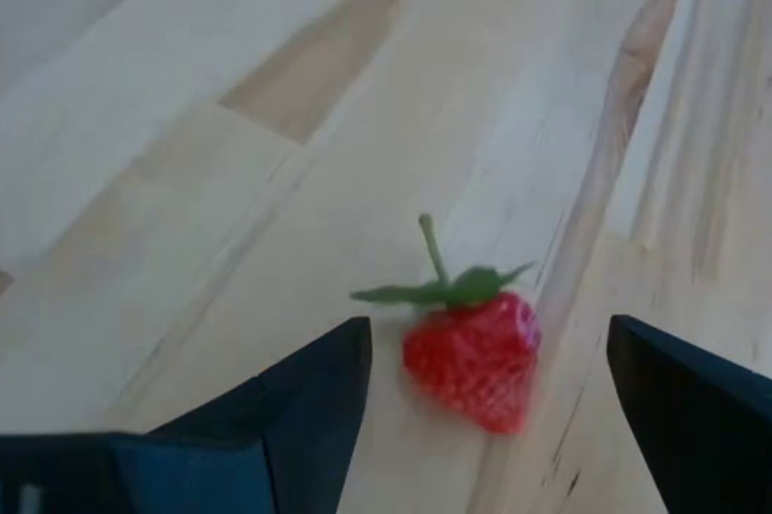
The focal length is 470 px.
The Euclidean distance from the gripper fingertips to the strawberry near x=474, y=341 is 0.01 m.
